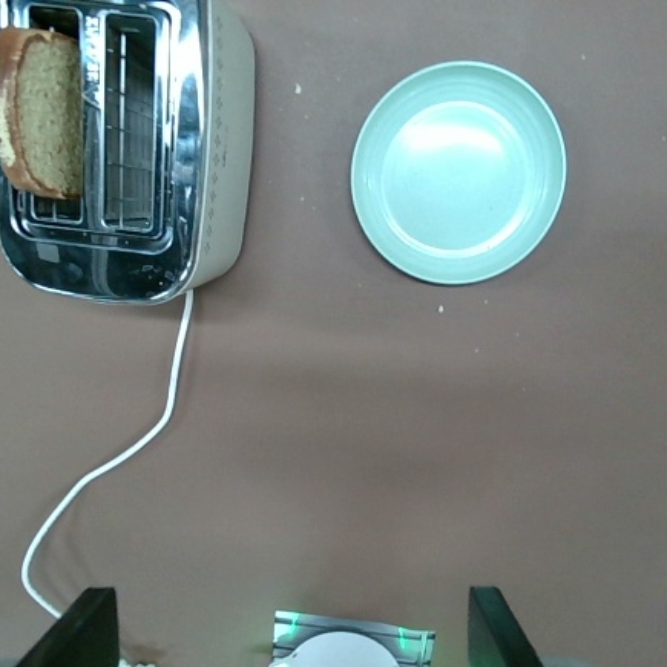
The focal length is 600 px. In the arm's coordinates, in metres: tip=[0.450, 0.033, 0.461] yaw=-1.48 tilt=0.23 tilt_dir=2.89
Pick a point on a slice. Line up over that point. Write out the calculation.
Slice: at (37, 80)
Where the gripper would land: (357, 297)
Gap right in the picture ≈ -0.198 m
Gap up in the picture ≈ 0.179 m
Picture right, in the arm's axes = (cos(yaw), sin(yaw)) = (cos(-1.48), sin(-1.48)) = (0.091, -0.996)
Picture up, in the arm's axes = (-sin(yaw), cos(yaw)) = (0.996, 0.091)
Move = gap right * picture right + gap up * picture up = -0.198 * (0.091, -0.996) + 0.179 * (0.996, 0.091) = (0.160, 0.213) m
New position = tip + move = (0.450, 0.033) + (0.160, 0.213) = (0.610, 0.246) m
Length of the move = sqrt(0.160^2 + 0.213^2) = 0.266 m
Lined up already (within 0.02 m)? 0.266 >= 0.02, so no
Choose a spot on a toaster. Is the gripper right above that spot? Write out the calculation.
Toaster: at (152, 230)
Where the gripper would land: (357, 297)
Gap right in the picture ≈ -0.140 m
Gap up in the picture ≈ 0.082 m
Picture right, in the arm's axes = (cos(yaw), sin(yaw)) = (cos(-1.48), sin(-1.48)) = (0.091, -0.996)
Picture up, in the arm's axes = (-sin(yaw), cos(yaw)) = (0.996, 0.091)
Move = gap right * picture right + gap up * picture up = -0.140 * (0.091, -0.996) + 0.082 * (0.996, 0.091) = (0.069, 0.147) m
New position = tip + move = (0.450, 0.033) + (0.069, 0.147) = (0.519, 0.180) m
Length of the move = sqrt(0.069^2 + 0.147^2) = 0.162 m
Lined up (within 0.02 m)? 0.162 >= 0.02, so no
